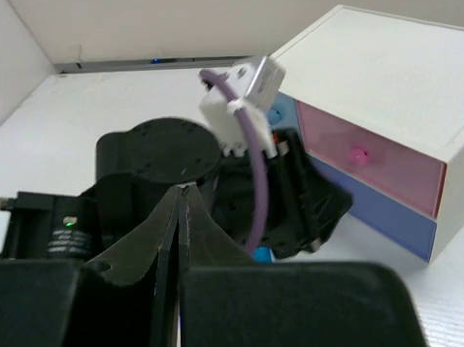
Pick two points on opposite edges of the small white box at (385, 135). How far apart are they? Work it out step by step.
Actual size ≈ 22.9 cm
Edge pixels: (369, 224), (407, 19)
Apparent size = sqrt((407 - 369)^2 + (224 - 19)^2) = 208 px
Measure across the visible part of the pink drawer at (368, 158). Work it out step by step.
Actual size ≈ 14.7 cm
Edge pixels: (301, 128), (441, 191)
Apparent size = sqrt((441 - 301)^2 + (191 - 128)^2) = 154 px
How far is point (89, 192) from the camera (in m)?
0.27
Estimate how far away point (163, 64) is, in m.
0.86
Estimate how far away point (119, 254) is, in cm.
8.2
